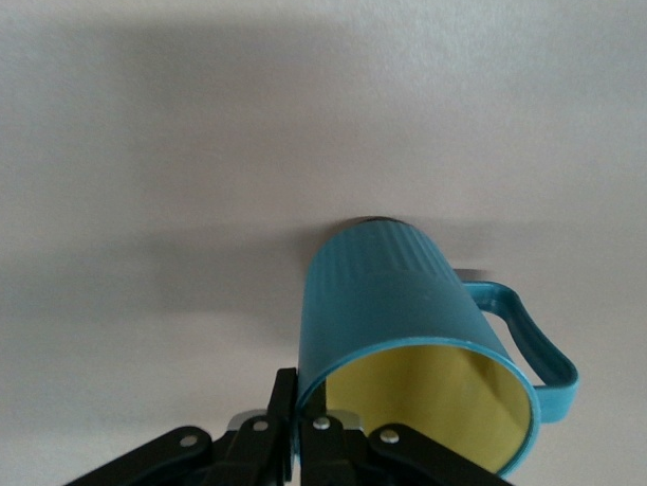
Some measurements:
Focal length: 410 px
Could you check which is nearer to the camera, the spot at pixel (457, 259) or the spot at pixel (435, 276)?

spot at pixel (435, 276)

Which one is closer to the lens, the spot at pixel (168, 212) or the spot at pixel (456, 25), in this image?

spot at pixel (456, 25)

the spot at pixel (43, 323) vs the spot at pixel (540, 468), which is further away

spot at pixel (540, 468)

